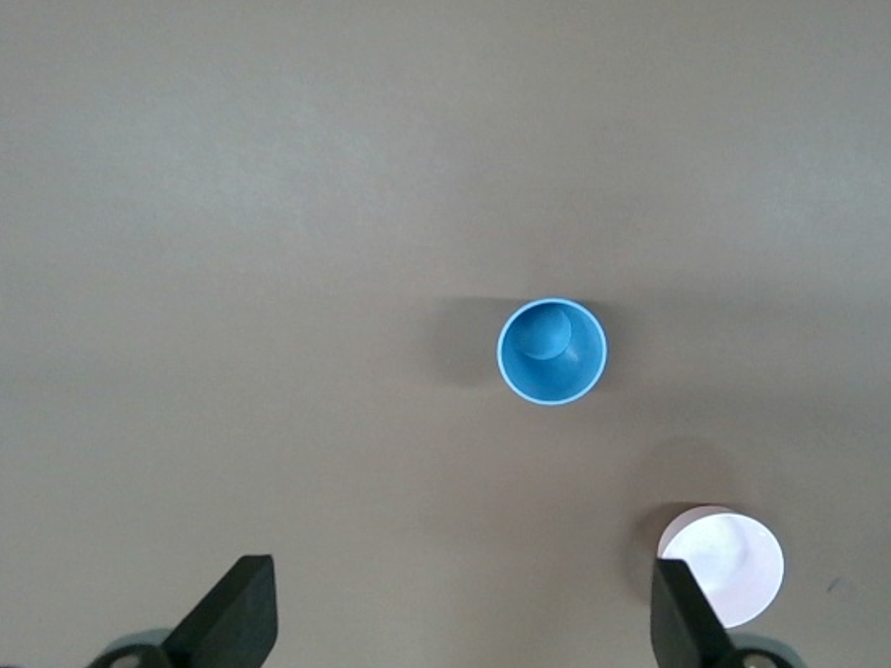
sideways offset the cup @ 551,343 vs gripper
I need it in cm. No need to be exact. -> Close to 5 centimetres right.
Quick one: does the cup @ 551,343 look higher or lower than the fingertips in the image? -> In the image, the cup @ 551,343 appears higher than the fingertips.
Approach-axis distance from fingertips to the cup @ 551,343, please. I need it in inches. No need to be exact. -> 17 inches ahead.
